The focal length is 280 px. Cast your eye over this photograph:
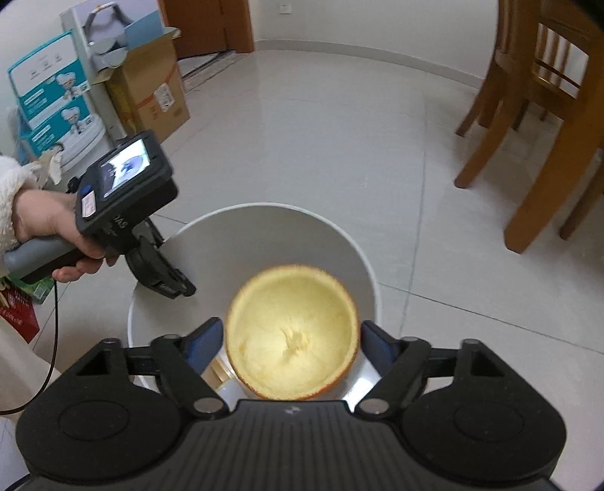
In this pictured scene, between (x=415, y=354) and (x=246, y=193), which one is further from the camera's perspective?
(x=246, y=193)

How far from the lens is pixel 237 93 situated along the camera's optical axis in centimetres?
107.8

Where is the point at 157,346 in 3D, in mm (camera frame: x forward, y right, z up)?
(83, -45, -30)

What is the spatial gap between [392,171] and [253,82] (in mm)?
830

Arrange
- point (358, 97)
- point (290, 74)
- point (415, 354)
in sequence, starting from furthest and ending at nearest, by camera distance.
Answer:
point (290, 74) > point (358, 97) > point (415, 354)

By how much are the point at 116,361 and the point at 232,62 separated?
1786mm

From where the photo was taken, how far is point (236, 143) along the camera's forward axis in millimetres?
836

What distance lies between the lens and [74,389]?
5.0 cm

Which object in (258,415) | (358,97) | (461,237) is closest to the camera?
(258,415)

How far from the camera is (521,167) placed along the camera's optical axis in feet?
2.589

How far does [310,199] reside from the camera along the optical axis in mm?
684

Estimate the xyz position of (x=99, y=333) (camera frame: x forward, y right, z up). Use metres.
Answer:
(0.519, -0.446, -0.180)

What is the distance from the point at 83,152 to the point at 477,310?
3.628ft

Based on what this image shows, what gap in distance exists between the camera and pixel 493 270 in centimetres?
56.0

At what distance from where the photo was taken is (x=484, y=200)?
0.687 metres

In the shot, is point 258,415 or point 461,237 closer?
point 258,415

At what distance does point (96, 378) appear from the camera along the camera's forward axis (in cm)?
5.6

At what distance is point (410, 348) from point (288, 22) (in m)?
1.938

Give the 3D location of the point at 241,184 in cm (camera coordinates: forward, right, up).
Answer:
(72.1, -13.9, 18.3)

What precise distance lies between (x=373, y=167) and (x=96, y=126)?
2.769ft

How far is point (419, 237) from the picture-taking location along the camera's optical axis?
0.619m

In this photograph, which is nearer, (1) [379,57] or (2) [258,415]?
(2) [258,415]

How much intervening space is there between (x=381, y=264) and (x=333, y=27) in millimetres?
1555
